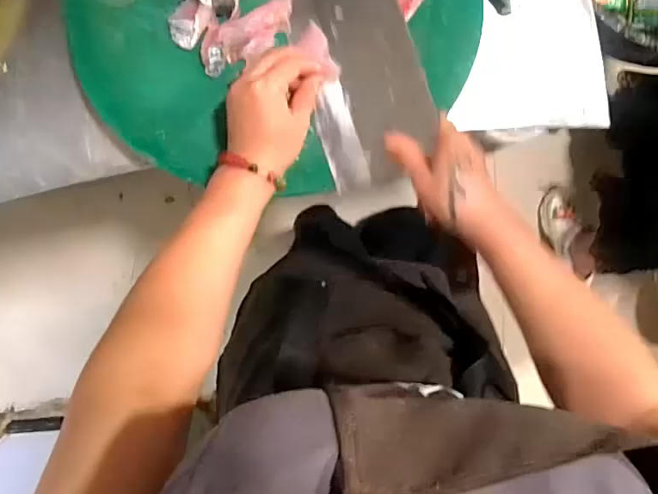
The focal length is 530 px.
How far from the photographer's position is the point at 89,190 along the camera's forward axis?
1.351m

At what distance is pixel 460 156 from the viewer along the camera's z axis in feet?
1.409

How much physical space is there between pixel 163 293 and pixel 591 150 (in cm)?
124.5

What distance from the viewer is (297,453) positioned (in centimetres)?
19.5

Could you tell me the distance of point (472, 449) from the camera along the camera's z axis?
20.1 centimetres

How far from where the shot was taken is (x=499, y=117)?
1.826 feet

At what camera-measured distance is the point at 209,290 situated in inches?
14.92

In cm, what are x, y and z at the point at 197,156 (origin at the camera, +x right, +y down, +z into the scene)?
(-12.6, -9.1, 50.2)

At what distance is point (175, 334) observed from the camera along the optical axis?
0.347 meters

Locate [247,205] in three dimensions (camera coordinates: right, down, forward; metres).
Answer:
(-0.065, -0.034, 0.423)

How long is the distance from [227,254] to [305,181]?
127mm

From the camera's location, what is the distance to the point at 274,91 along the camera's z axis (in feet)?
1.405

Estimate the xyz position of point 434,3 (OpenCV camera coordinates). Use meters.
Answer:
(0.109, -0.246, 0.489)

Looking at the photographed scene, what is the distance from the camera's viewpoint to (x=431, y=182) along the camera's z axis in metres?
0.435
